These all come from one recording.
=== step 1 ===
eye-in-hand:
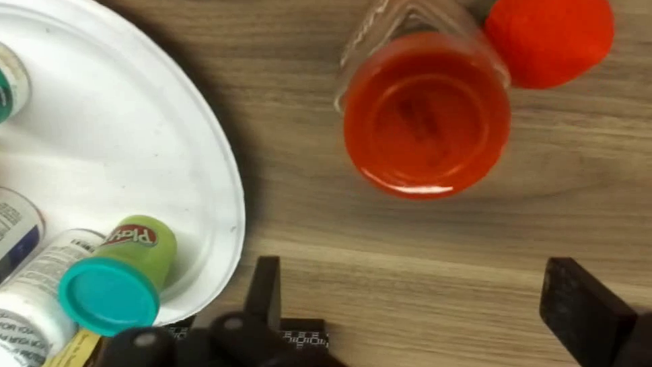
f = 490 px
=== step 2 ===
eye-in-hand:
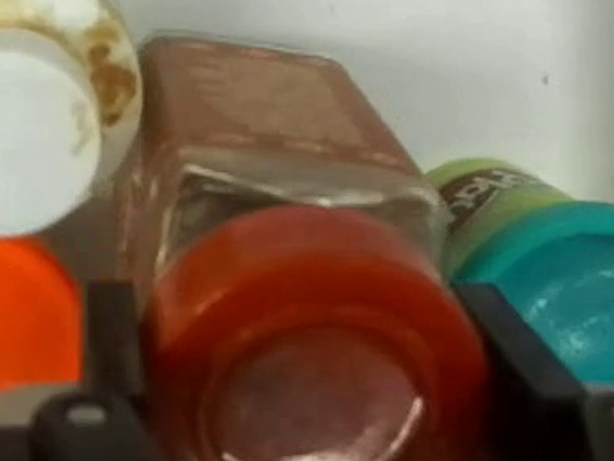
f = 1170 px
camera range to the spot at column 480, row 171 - 10.2 inches.
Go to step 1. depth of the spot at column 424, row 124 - 5.0 inches.
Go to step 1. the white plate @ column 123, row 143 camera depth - 10.4 inches.
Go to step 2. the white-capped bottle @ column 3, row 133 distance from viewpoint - 5.8 inches.
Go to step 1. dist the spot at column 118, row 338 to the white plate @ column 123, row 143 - 7.1 inches.
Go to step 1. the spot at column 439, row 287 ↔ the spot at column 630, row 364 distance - 8.2 inches.
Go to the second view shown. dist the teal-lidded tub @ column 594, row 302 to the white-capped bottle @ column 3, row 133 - 4.9 inches.
